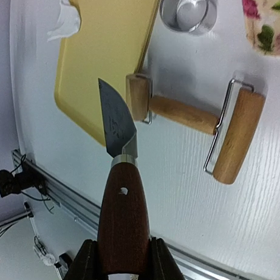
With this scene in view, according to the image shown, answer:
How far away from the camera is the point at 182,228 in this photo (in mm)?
309

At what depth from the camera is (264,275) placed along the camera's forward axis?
0.738ft

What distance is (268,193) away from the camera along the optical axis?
0.211 meters

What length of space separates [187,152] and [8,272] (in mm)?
1254

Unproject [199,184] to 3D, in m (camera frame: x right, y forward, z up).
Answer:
(0.081, 0.273, -0.061)

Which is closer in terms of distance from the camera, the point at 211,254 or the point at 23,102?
the point at 211,254

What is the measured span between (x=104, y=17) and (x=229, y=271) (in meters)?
0.460

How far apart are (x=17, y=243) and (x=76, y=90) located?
39.28 inches

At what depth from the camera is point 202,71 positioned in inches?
9.23

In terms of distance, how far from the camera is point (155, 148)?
0.309 metres

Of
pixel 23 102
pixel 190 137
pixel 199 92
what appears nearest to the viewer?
pixel 199 92

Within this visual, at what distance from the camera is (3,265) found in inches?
33.06

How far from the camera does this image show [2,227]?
0.744 metres

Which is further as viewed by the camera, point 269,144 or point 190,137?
point 190,137

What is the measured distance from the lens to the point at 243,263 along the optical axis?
0.812ft

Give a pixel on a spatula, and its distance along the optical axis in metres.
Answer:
(120, 203), 0.098 metres

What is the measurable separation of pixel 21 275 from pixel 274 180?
137.4 cm

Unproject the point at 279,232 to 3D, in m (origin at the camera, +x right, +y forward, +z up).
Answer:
(0.178, 0.207, -0.115)
